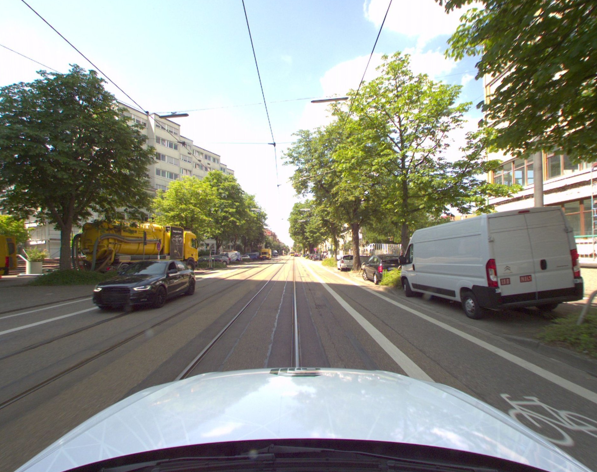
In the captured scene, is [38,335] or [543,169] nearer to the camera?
[38,335]

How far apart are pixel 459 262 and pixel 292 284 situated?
368 inches

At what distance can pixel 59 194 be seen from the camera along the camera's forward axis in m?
14.3

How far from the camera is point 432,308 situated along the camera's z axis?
30.3 ft

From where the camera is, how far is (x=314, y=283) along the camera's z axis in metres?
16.5

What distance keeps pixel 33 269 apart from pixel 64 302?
14538 mm

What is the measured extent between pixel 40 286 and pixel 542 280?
1923cm

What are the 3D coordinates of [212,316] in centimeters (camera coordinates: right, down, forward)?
(-218, 200, 769)

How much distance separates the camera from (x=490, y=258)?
22.5 ft

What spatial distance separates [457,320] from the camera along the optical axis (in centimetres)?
761

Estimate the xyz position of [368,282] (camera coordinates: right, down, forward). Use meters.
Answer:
(4.02, 2.64, 17.91)

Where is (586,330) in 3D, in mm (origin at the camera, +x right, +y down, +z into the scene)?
(4435, 1443, 4843)

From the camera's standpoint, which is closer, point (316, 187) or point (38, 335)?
point (38, 335)

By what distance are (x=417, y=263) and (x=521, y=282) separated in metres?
3.67

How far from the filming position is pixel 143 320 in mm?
7323

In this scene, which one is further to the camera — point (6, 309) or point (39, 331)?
point (6, 309)

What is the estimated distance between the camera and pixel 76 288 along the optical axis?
14197 millimetres

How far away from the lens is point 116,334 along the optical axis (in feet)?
19.2

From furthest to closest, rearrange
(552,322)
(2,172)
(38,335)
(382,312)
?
(2,172)
(382,312)
(38,335)
(552,322)

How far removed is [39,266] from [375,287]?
2299 cm

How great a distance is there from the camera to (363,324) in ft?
22.2

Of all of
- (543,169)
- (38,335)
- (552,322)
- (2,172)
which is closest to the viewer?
(552,322)

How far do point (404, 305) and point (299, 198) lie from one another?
19027 millimetres
